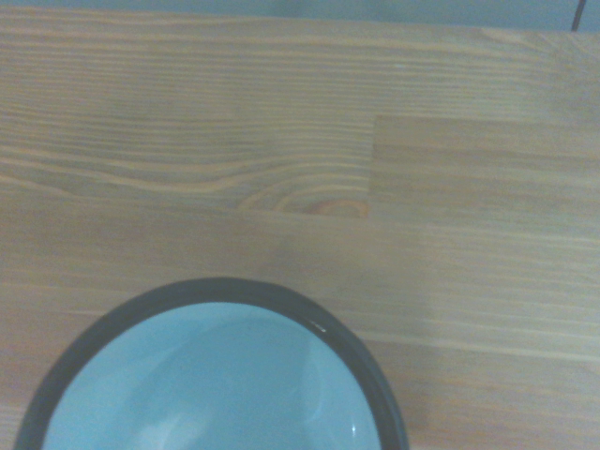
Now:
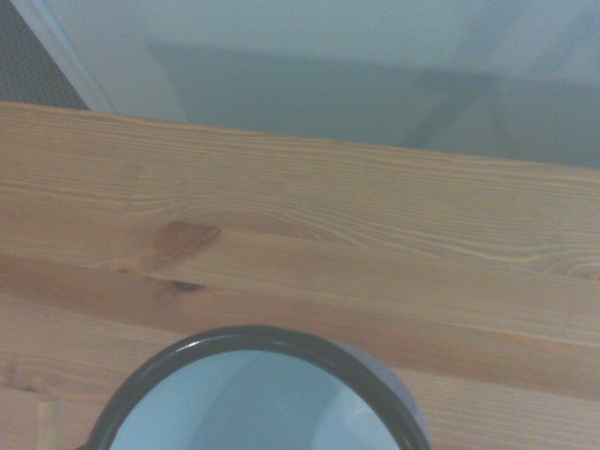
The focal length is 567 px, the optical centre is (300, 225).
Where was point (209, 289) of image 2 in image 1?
out of view
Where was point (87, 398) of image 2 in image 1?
out of view
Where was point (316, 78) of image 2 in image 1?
out of view
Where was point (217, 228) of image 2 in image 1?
out of view
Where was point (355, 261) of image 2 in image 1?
out of view
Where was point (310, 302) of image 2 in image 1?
out of view
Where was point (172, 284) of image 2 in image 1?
out of view
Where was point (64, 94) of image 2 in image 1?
out of view
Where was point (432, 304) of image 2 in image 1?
[27, 275]
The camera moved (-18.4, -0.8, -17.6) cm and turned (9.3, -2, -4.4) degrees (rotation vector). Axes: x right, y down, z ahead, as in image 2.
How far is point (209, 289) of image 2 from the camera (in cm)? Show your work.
In image 1: out of view, so can't triangulate
Depth by eye ≈ 39.2 cm
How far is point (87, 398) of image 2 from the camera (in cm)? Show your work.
In image 1: out of view, so can't triangulate
Depth by eye ≈ 36.9 cm
